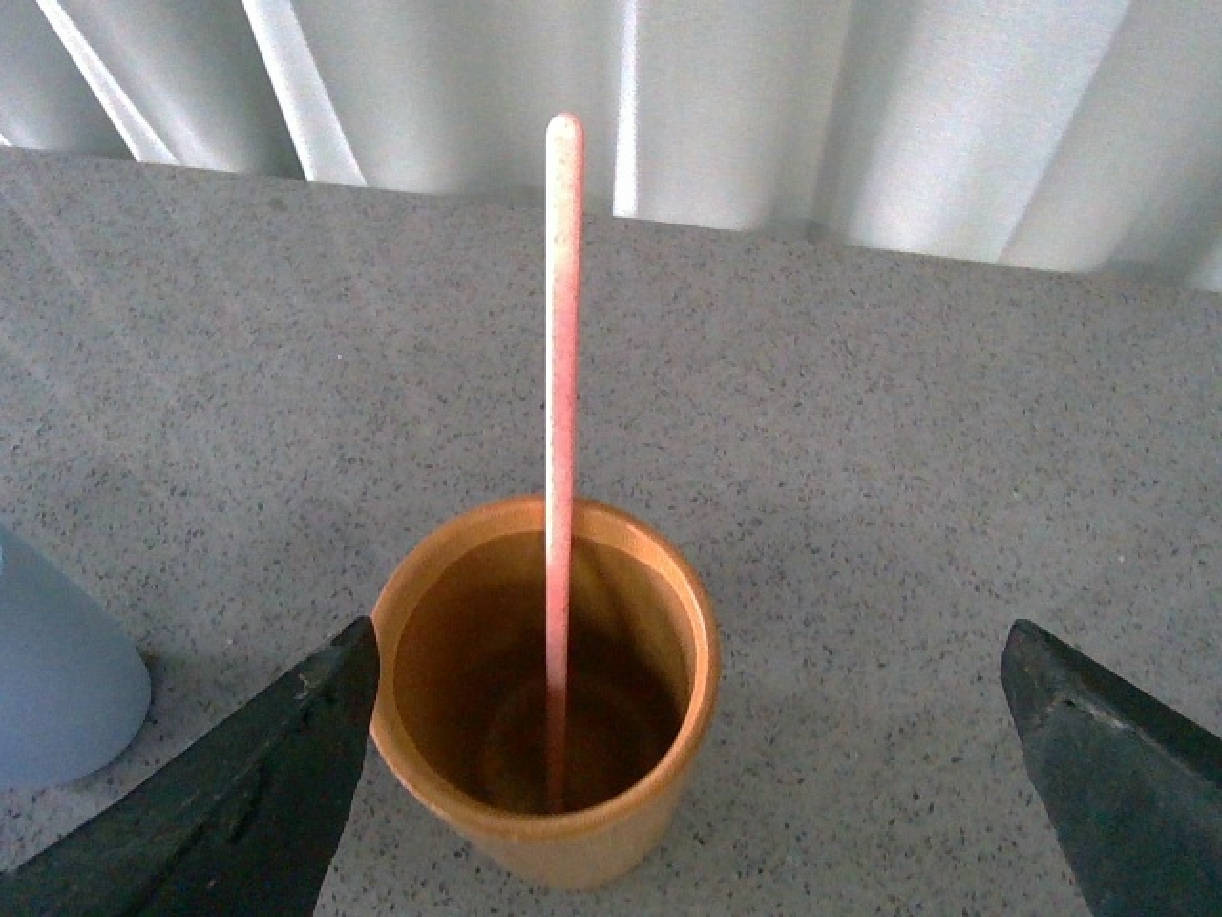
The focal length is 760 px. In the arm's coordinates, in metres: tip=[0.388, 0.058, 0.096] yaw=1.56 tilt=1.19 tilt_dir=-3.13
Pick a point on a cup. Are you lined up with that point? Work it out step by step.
Cup: pixel (621, 734)
Going straight down, the gripper lands at: (665, 788)
Gap right in the picture ≈ -0.013 m
Gap up in the picture ≈ 0.049 m
Picture right, in the arm's axes = (cos(yaw), sin(yaw)) = (cos(1.56), sin(1.56)) = (0.011, 1.000)
Picture up, in the arm's axes = (-sin(yaw), cos(yaw)) = (-1.000, 0.011)
Move = gap right · picture right + gap up · picture up = -0.013 · (0.011, 1.000) + 0.049 · (-1.000, 0.011) = (-0.049, -0.012) m
Target = tip + move = (0.388, 0.058) + (-0.049, -0.012) = (0.339, 0.046) m
Distance to move = √((-0.049)² + (-0.012)²) = 0.050 m
Lined up (within 0.02 m)? 0.050 ≥ 0.02, so no
